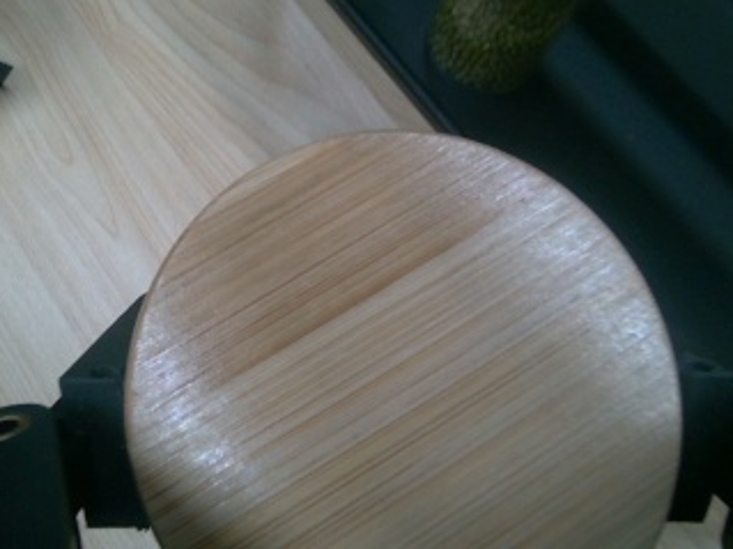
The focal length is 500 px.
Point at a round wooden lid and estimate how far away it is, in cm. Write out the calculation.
Position in the image: (405, 352)
Edges: (132, 341), (667, 341)
Apparent size = 667 - 132 = 535 px
Actual size: about 7.5 cm
Depth = focal length * actual size / apparent size = 500 * 7.5 / 535 = 7.0 cm
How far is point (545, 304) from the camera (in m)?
0.070
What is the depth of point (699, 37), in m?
0.276
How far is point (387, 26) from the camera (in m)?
0.269
